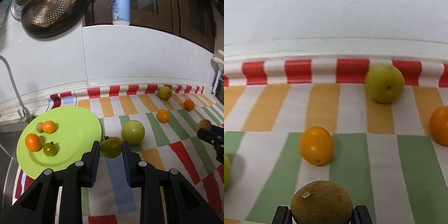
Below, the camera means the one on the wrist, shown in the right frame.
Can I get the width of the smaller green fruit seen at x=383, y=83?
The smaller green fruit seen at x=383, y=83: about 4.9 centimeters.
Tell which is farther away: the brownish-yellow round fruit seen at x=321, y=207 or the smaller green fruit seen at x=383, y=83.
The smaller green fruit, I'd say.
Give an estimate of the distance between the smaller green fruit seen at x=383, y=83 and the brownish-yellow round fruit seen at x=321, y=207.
Roughly 22.1 centimeters.
